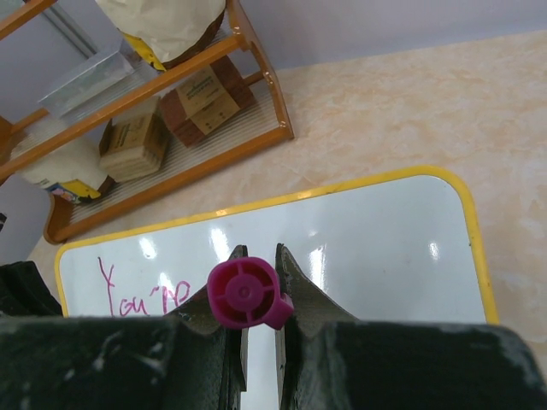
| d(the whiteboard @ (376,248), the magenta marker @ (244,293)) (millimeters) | 141 |
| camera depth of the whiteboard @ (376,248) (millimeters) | 200 |
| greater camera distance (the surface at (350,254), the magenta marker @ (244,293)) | surface at (350,254) |
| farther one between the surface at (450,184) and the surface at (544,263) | surface at (544,263) |
